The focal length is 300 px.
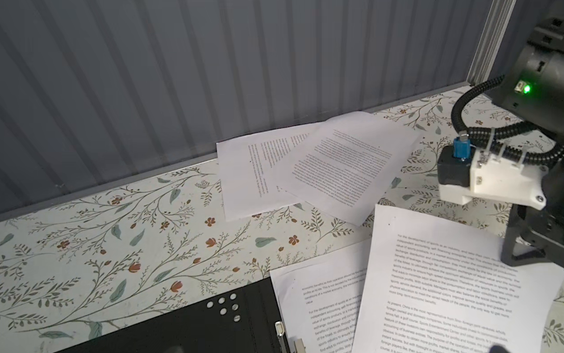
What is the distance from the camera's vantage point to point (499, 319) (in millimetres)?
311

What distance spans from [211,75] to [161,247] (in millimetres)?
290

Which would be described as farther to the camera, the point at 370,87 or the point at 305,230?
the point at 370,87

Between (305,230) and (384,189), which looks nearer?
(305,230)

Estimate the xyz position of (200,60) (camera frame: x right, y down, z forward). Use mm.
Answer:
(-133, -185, 560)

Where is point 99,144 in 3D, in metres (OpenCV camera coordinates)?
(-0.310, -0.050, 0.594)

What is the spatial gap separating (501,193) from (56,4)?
58.2 centimetres

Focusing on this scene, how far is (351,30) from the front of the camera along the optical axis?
60.8 centimetres

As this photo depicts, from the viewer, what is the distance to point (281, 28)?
1.862 ft

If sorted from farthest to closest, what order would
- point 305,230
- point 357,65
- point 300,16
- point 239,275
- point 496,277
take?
1. point 357,65
2. point 300,16
3. point 305,230
4. point 239,275
5. point 496,277

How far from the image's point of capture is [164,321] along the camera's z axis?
15.96 inches

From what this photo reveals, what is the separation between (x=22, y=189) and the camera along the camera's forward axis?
59.9 centimetres

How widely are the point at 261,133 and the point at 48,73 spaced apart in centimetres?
34.0

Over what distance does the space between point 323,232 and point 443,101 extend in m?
0.484

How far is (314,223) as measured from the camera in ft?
1.608

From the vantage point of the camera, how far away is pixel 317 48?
610 mm

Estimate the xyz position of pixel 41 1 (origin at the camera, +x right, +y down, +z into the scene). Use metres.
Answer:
(-0.302, -0.209, 0.459)

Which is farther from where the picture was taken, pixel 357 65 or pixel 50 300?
pixel 357 65

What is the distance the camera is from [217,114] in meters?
0.629

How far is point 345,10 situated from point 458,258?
0.475 meters

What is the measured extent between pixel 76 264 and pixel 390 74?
2.267 feet

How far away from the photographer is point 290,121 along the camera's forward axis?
2.278 ft

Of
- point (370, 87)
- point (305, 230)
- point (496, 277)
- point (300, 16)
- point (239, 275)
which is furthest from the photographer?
point (370, 87)
